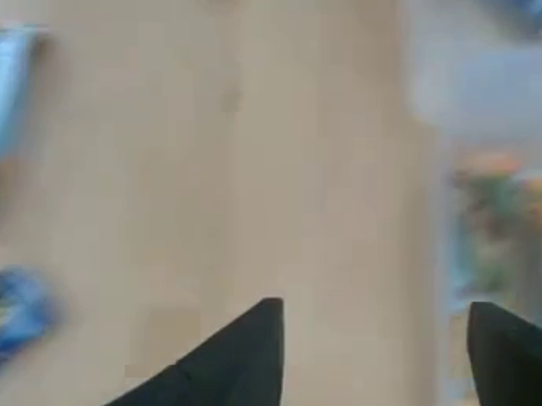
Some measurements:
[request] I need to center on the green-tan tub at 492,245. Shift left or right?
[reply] Right, that's it.
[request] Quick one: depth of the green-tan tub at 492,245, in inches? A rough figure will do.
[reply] I'd say 10 inches.
